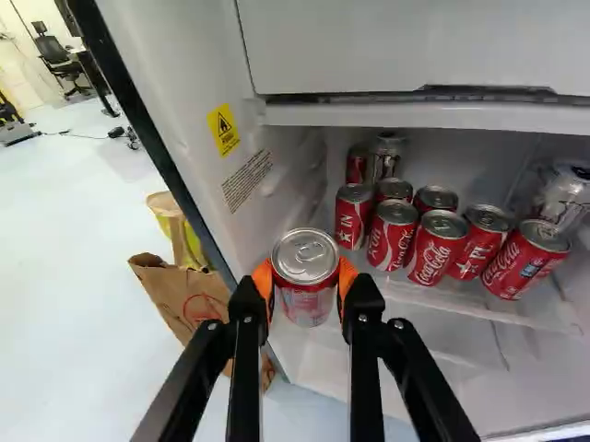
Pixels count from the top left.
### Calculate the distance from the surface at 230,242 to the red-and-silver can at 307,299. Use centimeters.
8.5

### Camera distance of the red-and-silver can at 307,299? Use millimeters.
175

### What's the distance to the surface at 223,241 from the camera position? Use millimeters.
195

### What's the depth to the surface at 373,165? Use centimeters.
38.3

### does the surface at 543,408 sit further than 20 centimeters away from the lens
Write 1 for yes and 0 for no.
1

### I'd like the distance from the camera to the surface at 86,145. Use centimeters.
217.3

